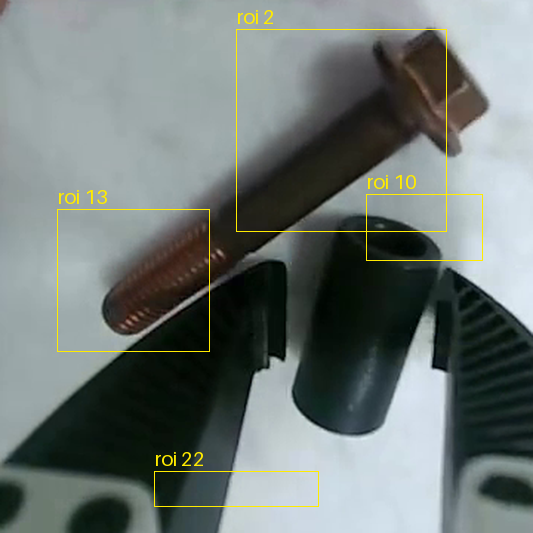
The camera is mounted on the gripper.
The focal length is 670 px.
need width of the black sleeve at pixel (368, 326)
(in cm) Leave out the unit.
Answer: 1.9
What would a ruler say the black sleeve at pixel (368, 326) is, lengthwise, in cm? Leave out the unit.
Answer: 4.1
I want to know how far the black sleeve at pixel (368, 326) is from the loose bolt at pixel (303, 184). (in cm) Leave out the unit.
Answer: 2.8
